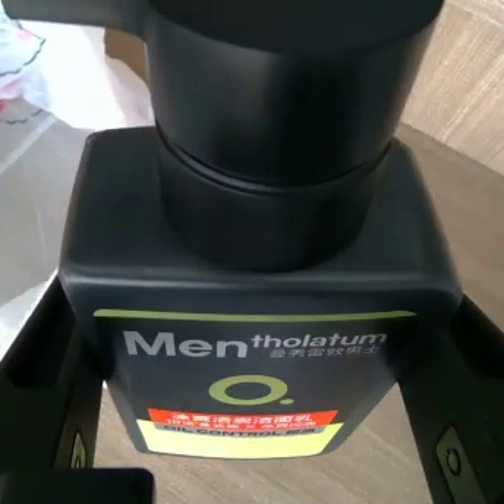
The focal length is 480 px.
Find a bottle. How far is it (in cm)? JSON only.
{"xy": [257, 271], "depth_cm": 7.8}
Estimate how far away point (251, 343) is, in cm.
9.0
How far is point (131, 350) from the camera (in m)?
0.093
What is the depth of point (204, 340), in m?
0.089
